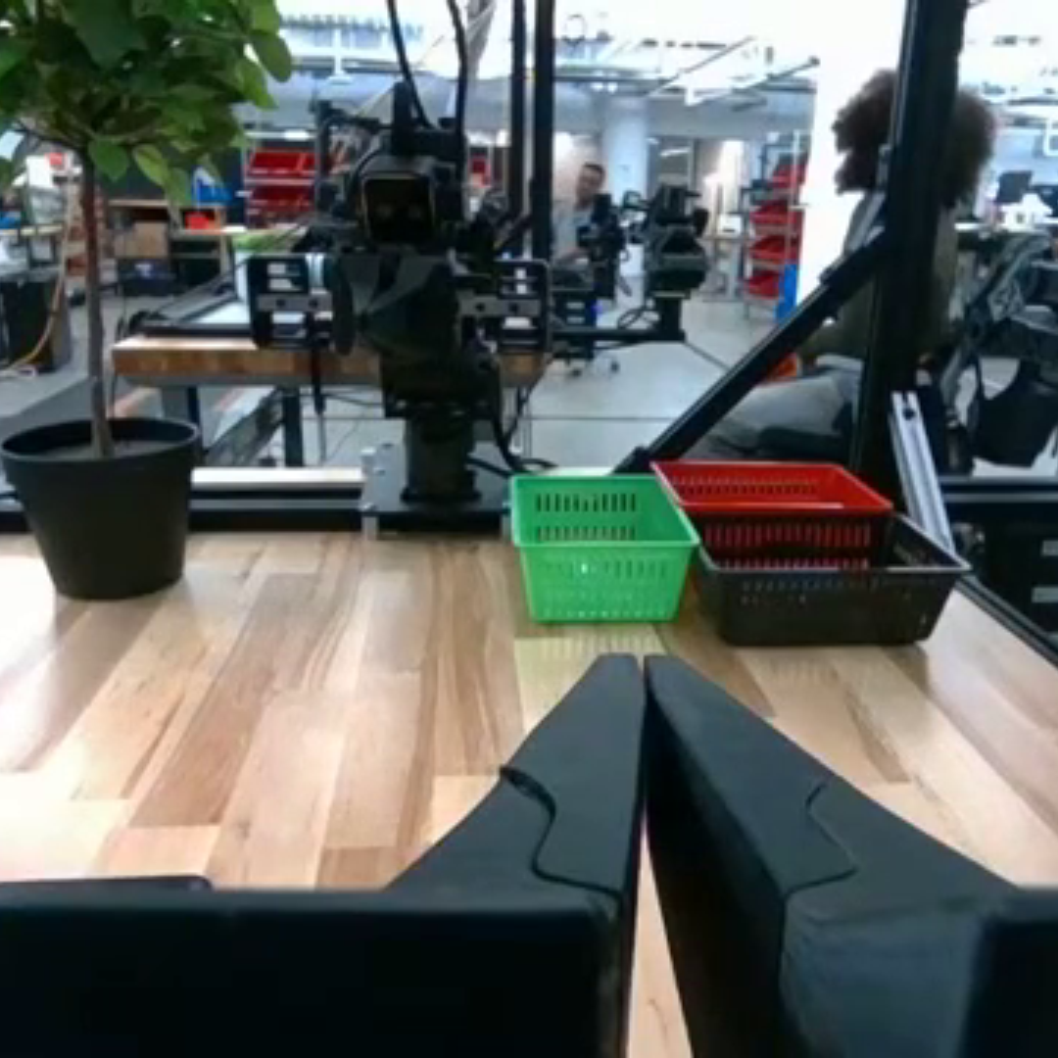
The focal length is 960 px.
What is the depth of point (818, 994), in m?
0.055
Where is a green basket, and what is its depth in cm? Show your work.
Pixel: (615, 562)
Edge pixels: (518, 549), (695, 549)
Apparent size = 695 - 518 = 177 px
True size ~ 11.1 cm
Distance from the camera = focal length * true size / apparent size = 960 * 11.1 / 177 = 60.2 cm
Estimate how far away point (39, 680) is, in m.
0.523
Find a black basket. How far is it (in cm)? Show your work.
Pixel: (786, 601)
Edge pixels: (710, 612), (968, 569)
Apparent size = sqrt((968 - 710)**2 + (612 - 569)**2) = 262 px
True size ~ 15.9 cm
Distance from the camera = focal length * true size / apparent size = 960 * 15.9 / 262 = 58.3 cm
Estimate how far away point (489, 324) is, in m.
0.605
